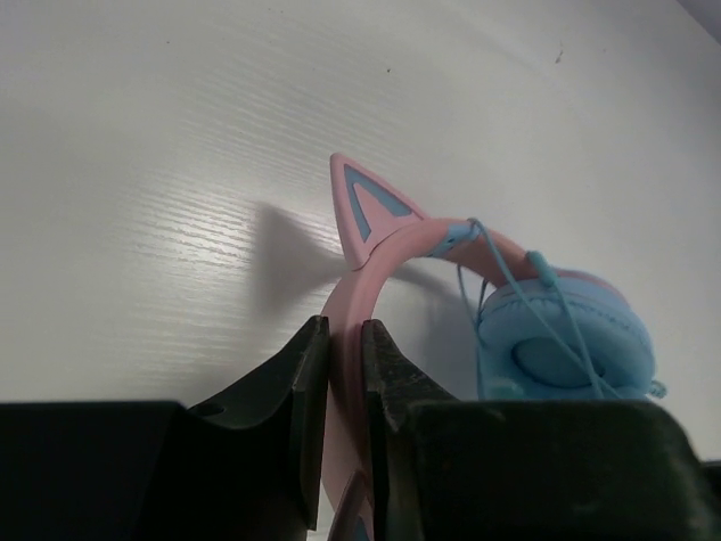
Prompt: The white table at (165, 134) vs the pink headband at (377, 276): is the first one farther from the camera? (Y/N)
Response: Y

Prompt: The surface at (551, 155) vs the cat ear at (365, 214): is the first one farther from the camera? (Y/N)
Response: Y

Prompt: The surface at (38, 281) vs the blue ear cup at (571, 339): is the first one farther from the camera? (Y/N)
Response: N

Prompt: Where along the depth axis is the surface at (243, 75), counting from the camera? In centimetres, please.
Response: 21.6 cm

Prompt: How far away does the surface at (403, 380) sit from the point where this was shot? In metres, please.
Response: 0.090 m

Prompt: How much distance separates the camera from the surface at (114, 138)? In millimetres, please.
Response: 181 mm

